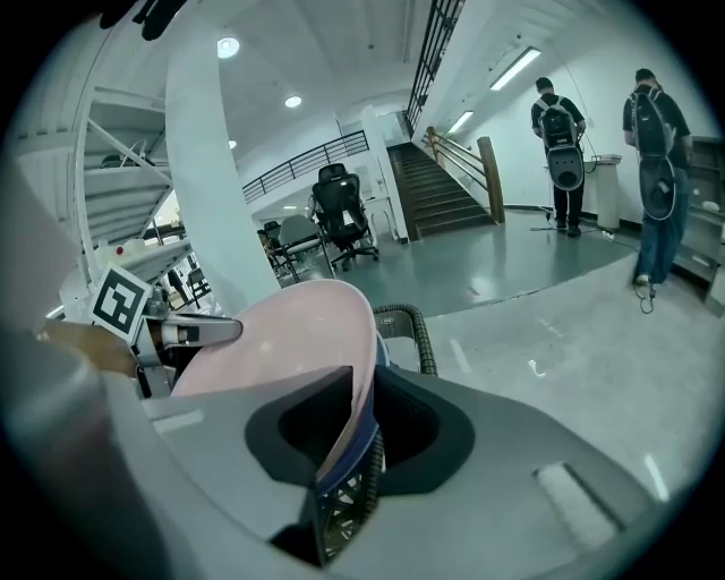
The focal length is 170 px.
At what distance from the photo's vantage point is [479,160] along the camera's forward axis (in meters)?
1.894

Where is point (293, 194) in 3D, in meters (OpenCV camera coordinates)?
(-2.437, -3.213, 5.581)

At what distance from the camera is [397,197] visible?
2158 millimetres

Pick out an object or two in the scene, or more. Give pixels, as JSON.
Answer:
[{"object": "pink plate", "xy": [282, 340]}]

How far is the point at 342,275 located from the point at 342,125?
239.68 inches

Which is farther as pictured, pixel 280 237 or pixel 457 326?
pixel 280 237

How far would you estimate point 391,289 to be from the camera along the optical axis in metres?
1.193

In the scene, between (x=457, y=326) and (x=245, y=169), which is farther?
(x=245, y=169)

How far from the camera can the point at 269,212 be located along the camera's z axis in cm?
584.8

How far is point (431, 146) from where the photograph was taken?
336.0 cm

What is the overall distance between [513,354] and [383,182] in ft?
9.046

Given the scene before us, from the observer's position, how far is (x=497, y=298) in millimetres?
721

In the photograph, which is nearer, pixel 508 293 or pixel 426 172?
pixel 508 293

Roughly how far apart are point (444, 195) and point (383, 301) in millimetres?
2657

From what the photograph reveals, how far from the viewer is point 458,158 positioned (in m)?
2.741

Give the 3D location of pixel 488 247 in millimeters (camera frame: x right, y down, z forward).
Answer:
(1160, -318, 1323)

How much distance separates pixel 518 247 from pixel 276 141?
742.0cm

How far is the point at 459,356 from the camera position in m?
0.569
